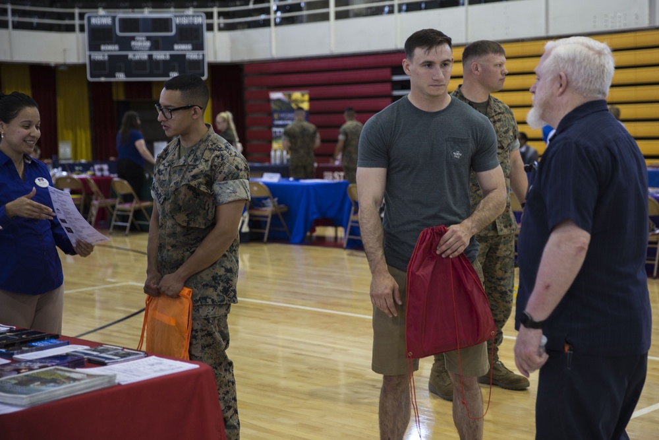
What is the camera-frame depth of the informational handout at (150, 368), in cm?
207.6
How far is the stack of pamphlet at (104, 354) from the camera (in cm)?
220.1
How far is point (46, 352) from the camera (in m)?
2.254
